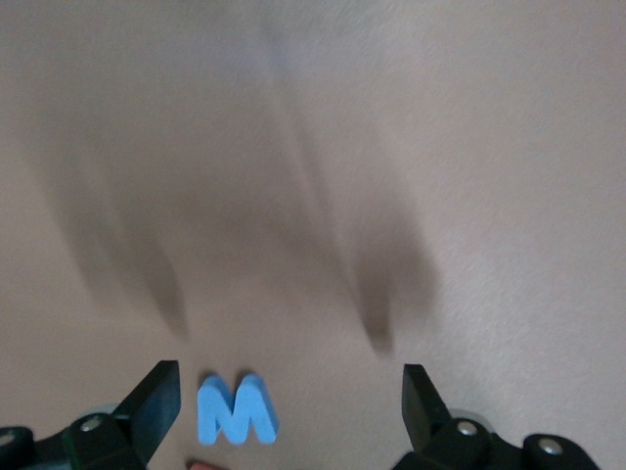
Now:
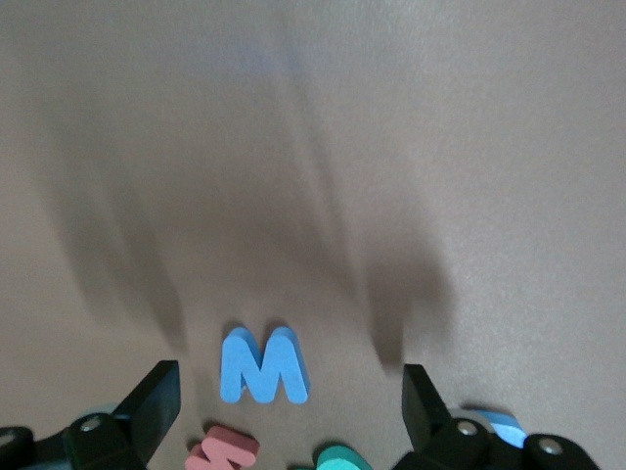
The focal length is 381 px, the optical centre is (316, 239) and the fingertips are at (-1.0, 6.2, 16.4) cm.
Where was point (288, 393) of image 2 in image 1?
[258, 434]
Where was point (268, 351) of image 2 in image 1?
[238, 398]
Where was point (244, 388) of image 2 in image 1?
[218, 431]
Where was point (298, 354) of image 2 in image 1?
[266, 398]
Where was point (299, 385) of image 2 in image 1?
[268, 427]
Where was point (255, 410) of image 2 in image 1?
[230, 450]
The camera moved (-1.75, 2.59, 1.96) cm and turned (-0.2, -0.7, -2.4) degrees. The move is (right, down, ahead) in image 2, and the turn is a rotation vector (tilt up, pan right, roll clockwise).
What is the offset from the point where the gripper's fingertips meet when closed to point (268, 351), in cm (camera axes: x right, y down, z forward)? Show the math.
Same point in image 1: (238, 398)
Lens distortion: small
With the camera's turn undone = (238, 398) rotated by (0.2, 0.7, 2.4) degrees = (236, 393)
Parallax in y = 393 - 351 = 42 px
Pixels from centre = 393 - 239 = 154 px
Depth = (focal length * move down - pixels from centre * move ahead) / parallax = (381 * 2.59 - 154 * 1.96) / 42 = (986.79 - 301.84) / 42 = 684.95 / 42 = 16.3 cm
Right of the camera = (x - centre x) * depth / focal length = (268 - 316) * 16.3 / 381 = -2.1 cm
Down from the camera = (y - centre y) * depth / focal length = (351 - 239) * 16.3 / 381 = 4.8 cm
Offset = (right, down, depth) - fingertips = (-2.1, 4.8, 16.3) - (-1.0, 6.2, 16.4) = (-1.1, -1.4, -0.1) cm
Between the fingers? maybe
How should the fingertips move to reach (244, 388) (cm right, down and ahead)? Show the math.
Same point in image 1: (218, 431)
Lens distortion: small
With the camera's turn undone = (218, 431) rotated by (0.2, 0.7, 2.4) degrees = (215, 425)
Parallax in y = 425 - 388 = 37 px
Pixels from centre = 425 - 239 = 186 px
Depth = (focal length * move down - pixels from centre * move ahead) / parallax = (381 * 2.59 - 186 * 1.96) / 37 = (986.79 - 364.56) / 37 = 622.23 / 37 = 16.8 cm
Right of the camera = (x - centre x) * depth / focal length = (244 - 316) * 16.8 / 381 = -3.2 cm
Down from the camera = (y - centre y) * depth / focal length = (388 - 239) * 16.8 / 381 = 6.6 cm
Offset = (right, down, depth) - fingertips = (-3.2, 6.6, 16.8) - (-1.0, 6.2, 16.4) = (-2.2, 0.4, 0.4) cm
Between the fingers? maybe
